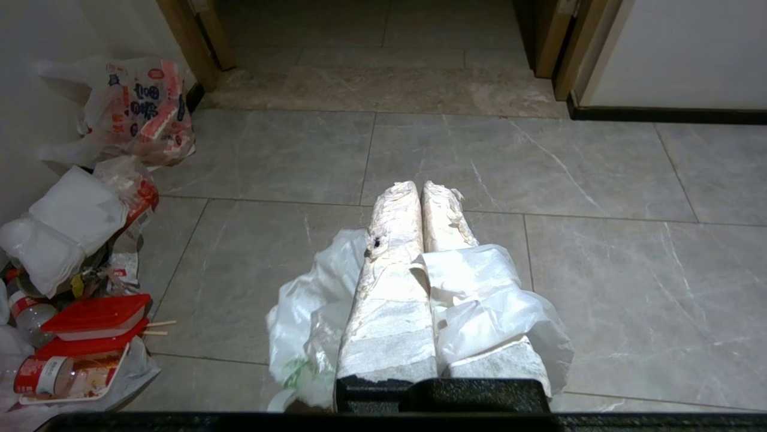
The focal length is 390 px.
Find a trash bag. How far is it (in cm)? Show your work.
Position in the image: (134, 122)
Edges: (114, 60), (116, 155)
Apparent size = √((116 − 114)² + (155 − 60)²) = 95 px
True size ≈ 24.3 cm
Depth = focal length × true size / apparent size = 390 × 24.3 / 95 = 99.8 cm
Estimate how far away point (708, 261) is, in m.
0.84
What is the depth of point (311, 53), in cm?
140.9
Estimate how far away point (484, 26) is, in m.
1.46
